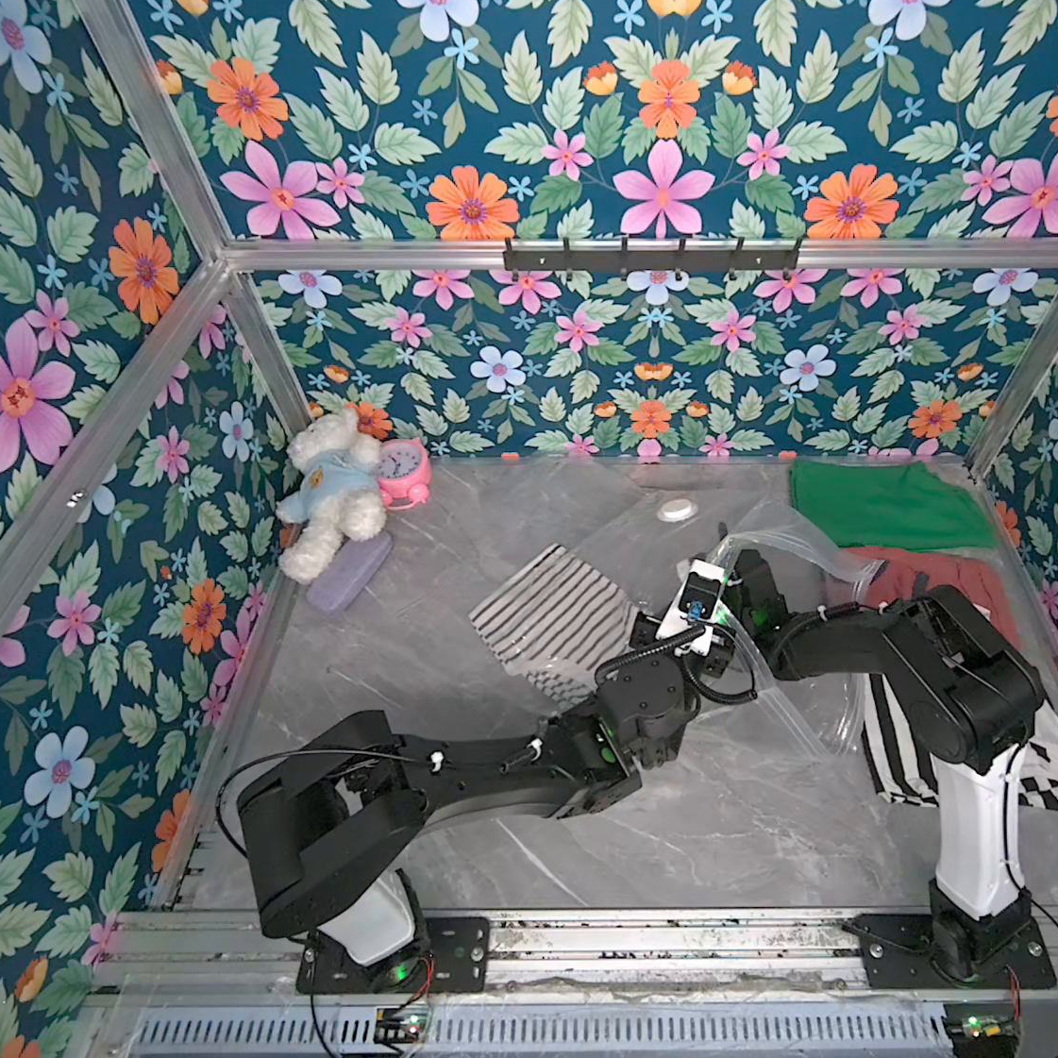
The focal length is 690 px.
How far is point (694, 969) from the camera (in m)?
0.744
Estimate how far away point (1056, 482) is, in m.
1.066
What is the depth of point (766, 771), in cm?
88.6
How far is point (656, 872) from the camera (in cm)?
81.0
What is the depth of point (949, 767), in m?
0.557
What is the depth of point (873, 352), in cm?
109.5
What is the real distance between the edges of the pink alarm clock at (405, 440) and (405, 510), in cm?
13.2
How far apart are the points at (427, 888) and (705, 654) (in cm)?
44.6
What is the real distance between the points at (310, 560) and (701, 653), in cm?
64.9
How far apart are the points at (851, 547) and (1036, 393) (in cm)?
39.3
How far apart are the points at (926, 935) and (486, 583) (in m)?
0.719
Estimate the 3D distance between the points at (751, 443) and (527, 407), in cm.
40.4
